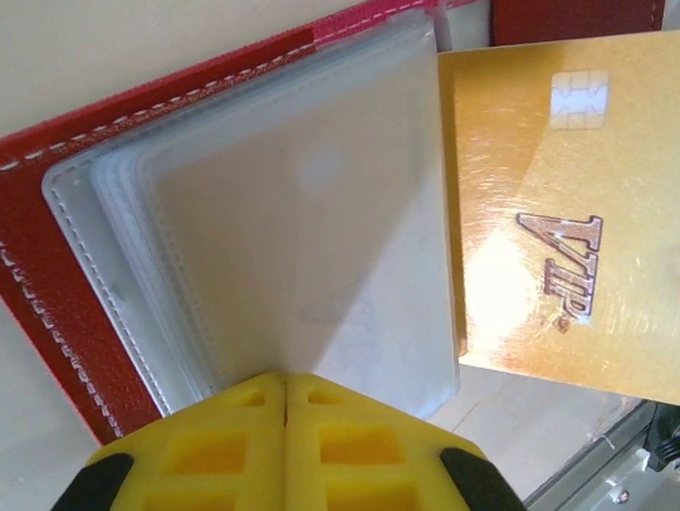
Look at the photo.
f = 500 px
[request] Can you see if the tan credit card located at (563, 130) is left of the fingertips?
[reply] no
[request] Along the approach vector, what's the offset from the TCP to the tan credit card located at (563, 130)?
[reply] 16 millimeters
